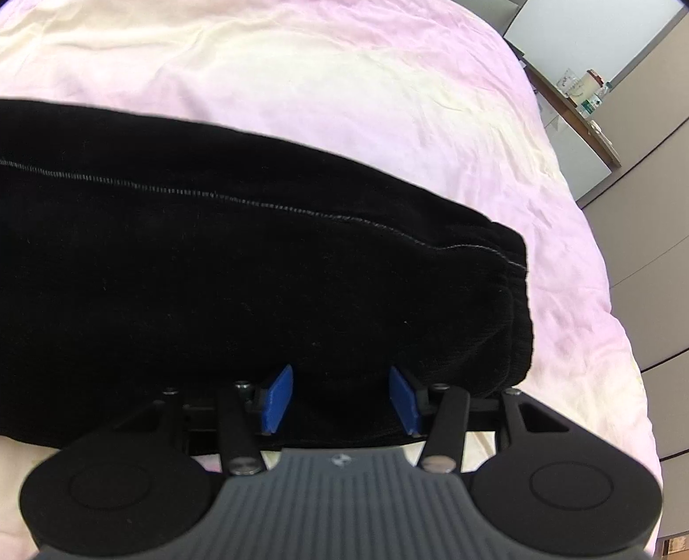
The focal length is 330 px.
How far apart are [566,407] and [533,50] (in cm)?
134.2

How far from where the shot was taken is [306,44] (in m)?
0.314

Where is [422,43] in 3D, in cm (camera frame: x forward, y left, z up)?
(44.2, -12.9, 39.8)

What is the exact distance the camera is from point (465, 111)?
0.388m

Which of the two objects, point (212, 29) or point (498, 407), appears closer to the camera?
point (498, 407)

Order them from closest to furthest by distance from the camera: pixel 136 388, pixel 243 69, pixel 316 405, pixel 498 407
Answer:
pixel 498 407
pixel 136 388
pixel 316 405
pixel 243 69

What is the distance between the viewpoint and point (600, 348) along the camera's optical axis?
0.280 meters

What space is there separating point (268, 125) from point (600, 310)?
0.389 metres

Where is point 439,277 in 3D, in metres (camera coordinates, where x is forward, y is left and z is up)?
(0.150, -0.044, 0.001)

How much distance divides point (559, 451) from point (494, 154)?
0.412 meters

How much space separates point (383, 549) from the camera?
0.118 feet

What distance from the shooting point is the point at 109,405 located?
9.7 centimetres

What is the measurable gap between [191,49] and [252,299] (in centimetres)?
27.6

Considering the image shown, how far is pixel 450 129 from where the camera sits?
0.344 metres

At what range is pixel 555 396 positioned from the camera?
8.98 inches

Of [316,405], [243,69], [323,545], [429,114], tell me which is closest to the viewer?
[323,545]

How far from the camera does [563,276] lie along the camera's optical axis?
1.018 feet

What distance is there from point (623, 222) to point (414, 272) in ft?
4.887

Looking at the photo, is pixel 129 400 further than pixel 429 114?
No

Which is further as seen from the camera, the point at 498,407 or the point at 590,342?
the point at 590,342

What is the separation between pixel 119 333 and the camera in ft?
0.323

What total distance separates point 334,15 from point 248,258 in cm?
44.2

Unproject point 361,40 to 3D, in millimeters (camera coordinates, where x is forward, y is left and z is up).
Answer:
(373, -22, 333)
